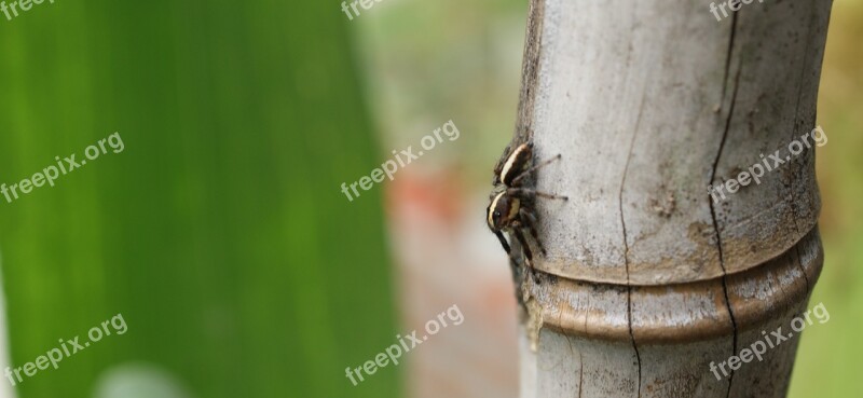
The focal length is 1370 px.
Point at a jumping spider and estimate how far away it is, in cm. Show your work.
Position in the image: (517, 200)
Opposite edges: (519, 145), (531, 270)
Apparent size = sqrt((531 - 519)**2 + (270 - 145)**2) = 126 px
Physical size ~ 1.2 cm
Distance = focal length * physical size / apparent size = 1370 * 1.2 / 126 = 13.0 cm
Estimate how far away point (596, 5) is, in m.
0.115
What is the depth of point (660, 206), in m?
0.118
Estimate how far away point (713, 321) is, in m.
0.119
